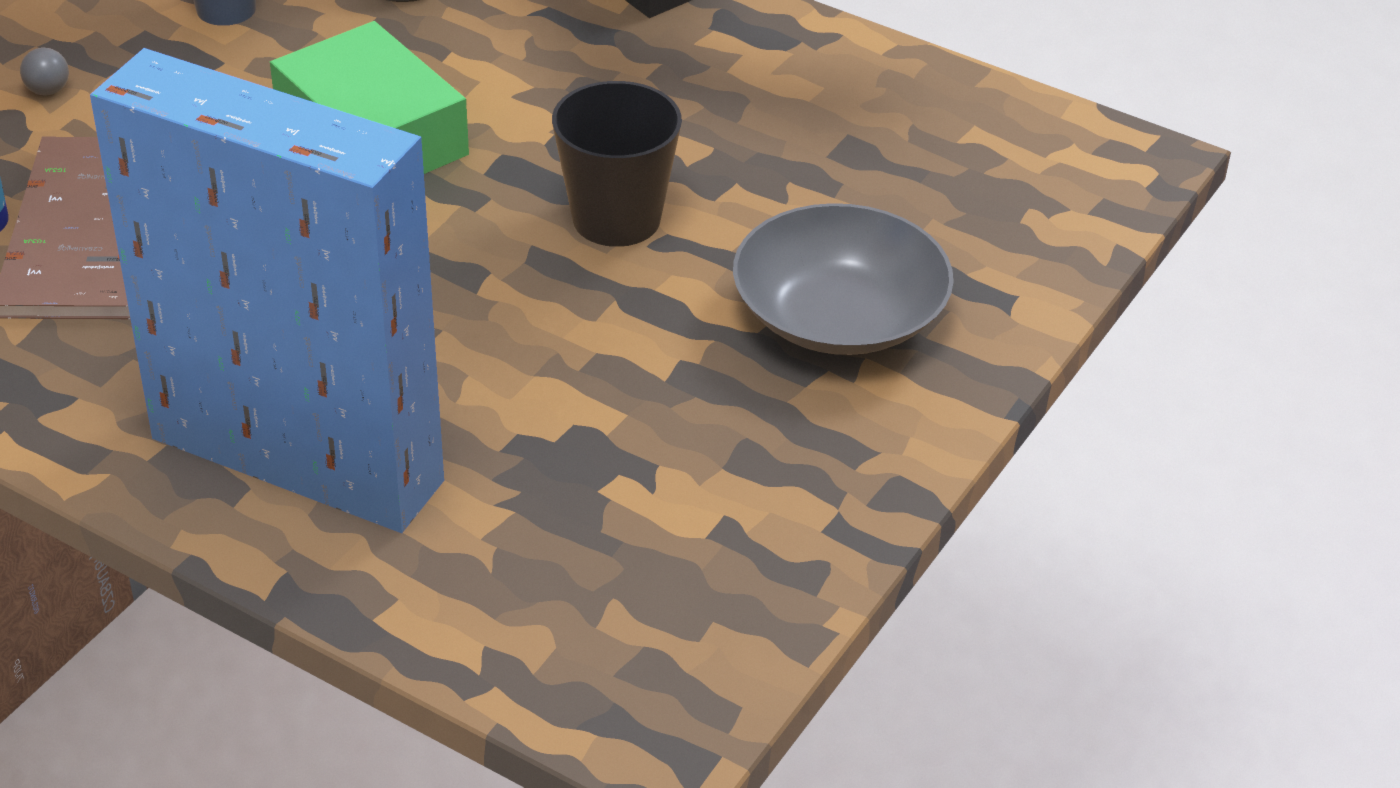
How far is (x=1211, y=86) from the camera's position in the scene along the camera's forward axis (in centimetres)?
335.5

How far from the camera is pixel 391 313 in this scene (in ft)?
4.490

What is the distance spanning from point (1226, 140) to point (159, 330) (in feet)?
6.914

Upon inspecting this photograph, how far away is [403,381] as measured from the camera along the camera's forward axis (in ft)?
4.635

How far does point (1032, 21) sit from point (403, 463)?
2.198 metres

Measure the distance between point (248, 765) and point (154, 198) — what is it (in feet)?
3.831

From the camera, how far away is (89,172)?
1.721 m

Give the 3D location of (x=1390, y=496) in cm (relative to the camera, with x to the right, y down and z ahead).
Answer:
(80.0, 11.9, 276.2)

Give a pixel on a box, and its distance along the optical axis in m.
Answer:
[276, 284], 1.385 m

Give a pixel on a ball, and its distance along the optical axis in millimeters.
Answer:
(44,71), 1784 millimeters

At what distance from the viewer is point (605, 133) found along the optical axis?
5.604 feet

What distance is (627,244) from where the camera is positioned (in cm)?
169.4

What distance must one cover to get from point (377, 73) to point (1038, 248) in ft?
1.636

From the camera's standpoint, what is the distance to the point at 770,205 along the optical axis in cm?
173.3

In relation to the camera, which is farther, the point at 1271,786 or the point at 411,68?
the point at 1271,786

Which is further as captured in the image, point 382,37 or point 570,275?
point 382,37

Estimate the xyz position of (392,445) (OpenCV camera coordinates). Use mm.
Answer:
(-184, 31, 1430)

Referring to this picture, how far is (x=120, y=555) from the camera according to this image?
1.477m

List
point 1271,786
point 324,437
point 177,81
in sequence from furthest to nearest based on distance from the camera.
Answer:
1. point 1271,786
2. point 324,437
3. point 177,81
